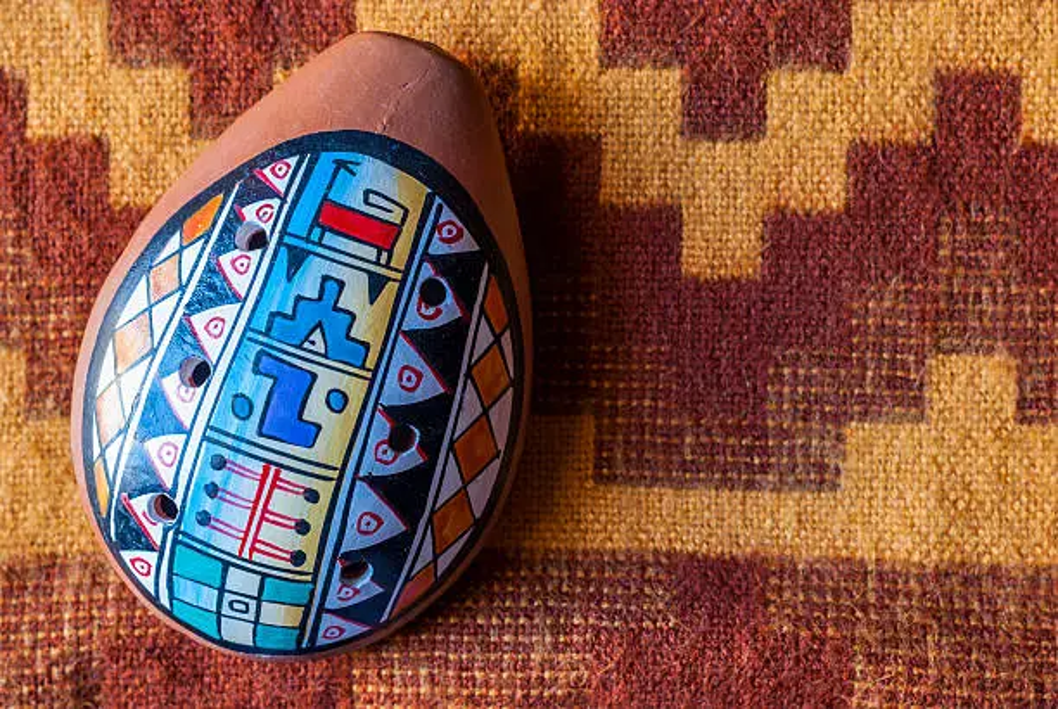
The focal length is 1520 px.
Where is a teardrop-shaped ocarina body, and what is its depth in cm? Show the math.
Pixel: (312, 362)
Endpoints: (223, 647), (410, 45)
Apparent span = √((410 - 223)² + (647 - 45)²) = 630 px
True span ≈ 9.0 cm
Distance = focal length · true span / apparent span = 1520 · 9.0 / 630 = 21.7 cm
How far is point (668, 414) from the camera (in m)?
0.251
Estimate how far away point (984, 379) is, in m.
0.250
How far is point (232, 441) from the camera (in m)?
0.211
